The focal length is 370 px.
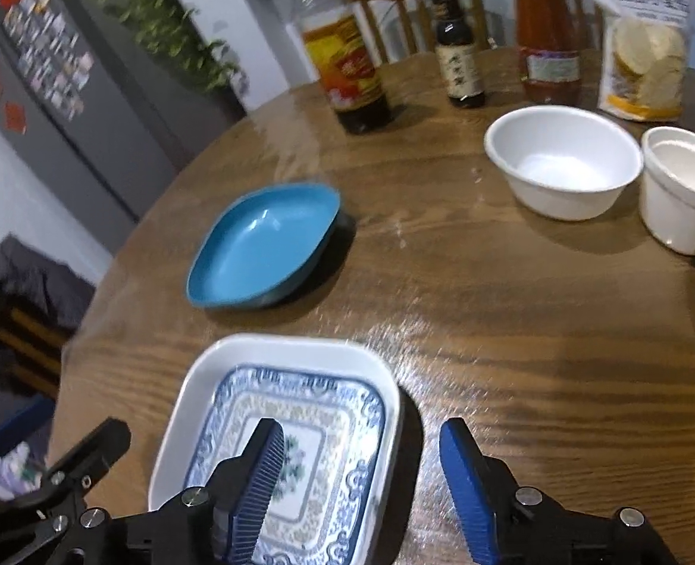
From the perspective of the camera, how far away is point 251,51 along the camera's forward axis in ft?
3.771

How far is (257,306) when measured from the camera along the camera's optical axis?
264 millimetres

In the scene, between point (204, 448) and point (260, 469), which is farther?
point (204, 448)

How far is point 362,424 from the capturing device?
0.598 ft

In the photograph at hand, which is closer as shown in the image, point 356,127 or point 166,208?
point 356,127

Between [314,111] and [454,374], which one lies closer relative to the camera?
[454,374]

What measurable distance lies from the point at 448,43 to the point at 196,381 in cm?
38.2

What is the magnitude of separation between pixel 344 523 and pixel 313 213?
0.243 meters

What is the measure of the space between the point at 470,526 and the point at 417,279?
0.182 meters

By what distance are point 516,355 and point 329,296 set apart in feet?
0.437

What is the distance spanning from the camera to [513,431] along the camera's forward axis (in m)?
0.162

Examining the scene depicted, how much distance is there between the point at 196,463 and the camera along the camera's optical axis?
20.0cm

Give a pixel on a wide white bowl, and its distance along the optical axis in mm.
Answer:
(563, 162), 253 mm

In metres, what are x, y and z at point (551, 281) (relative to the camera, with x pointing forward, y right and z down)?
(0.206, 0.128, -0.004)

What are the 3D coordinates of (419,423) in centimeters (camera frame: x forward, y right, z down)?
(18.3, 3.9, 7.5)

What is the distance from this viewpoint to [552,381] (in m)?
0.169

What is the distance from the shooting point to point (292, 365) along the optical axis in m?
0.217

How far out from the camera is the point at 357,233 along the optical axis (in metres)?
0.292

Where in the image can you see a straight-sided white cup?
[691,186]
